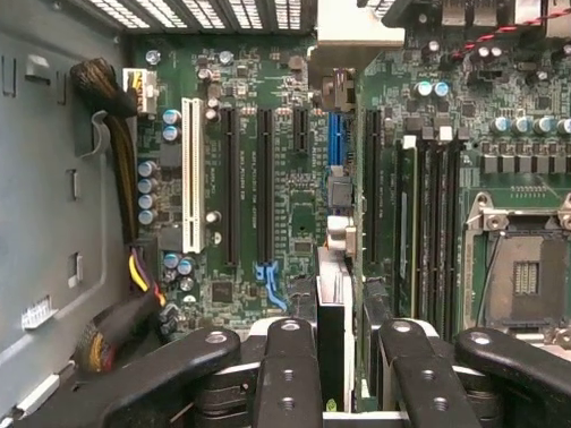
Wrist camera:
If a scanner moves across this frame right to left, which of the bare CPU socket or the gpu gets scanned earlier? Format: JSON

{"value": "the bare CPU socket"}

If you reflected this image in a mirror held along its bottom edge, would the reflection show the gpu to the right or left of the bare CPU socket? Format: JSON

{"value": "left"}

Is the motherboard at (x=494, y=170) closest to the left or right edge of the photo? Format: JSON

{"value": "right"}

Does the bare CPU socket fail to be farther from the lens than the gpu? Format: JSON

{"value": "no"}

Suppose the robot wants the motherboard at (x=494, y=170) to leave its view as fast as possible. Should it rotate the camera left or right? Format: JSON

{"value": "left"}

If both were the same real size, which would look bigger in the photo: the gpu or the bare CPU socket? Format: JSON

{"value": "the gpu"}

